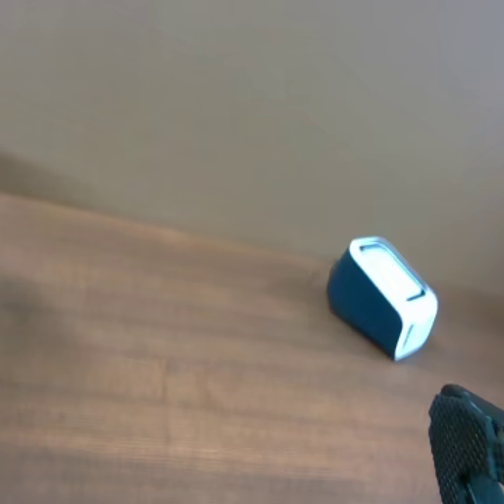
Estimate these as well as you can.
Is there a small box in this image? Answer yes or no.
yes
